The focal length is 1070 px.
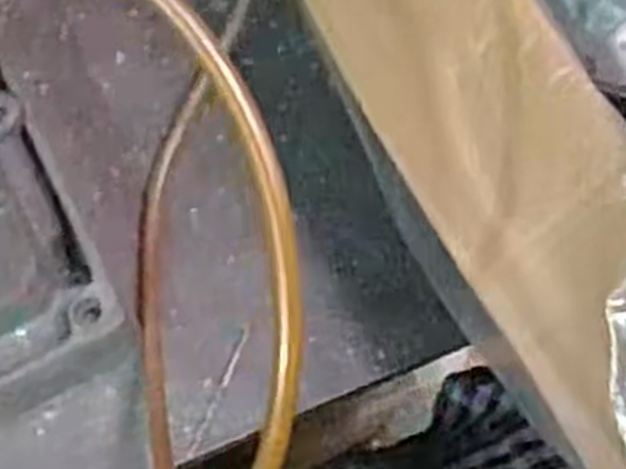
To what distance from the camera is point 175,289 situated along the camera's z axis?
2.244 ft

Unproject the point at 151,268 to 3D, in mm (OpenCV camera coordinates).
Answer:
(-101, 21, 684)

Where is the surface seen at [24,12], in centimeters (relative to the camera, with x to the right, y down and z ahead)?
(-20.6, -15.9, 75.8)

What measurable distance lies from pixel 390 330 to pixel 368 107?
16.4 centimetres

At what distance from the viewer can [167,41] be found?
731 millimetres

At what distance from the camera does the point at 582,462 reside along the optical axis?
0.529m

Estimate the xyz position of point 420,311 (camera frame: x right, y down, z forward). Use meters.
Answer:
(0.069, 0.049, 0.692)

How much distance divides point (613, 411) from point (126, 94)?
1.281 ft

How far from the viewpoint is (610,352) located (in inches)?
19.89

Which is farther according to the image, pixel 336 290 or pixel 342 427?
pixel 342 427

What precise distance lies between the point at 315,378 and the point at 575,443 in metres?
0.188

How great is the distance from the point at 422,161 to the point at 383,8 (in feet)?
0.287

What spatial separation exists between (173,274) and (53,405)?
0.344ft

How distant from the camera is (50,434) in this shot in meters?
0.655

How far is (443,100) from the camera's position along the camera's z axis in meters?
0.553

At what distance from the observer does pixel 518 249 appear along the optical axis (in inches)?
20.97

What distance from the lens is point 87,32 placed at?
74.9 cm

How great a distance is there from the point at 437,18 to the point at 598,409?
211 millimetres

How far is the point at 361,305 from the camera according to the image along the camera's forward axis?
0.694 m
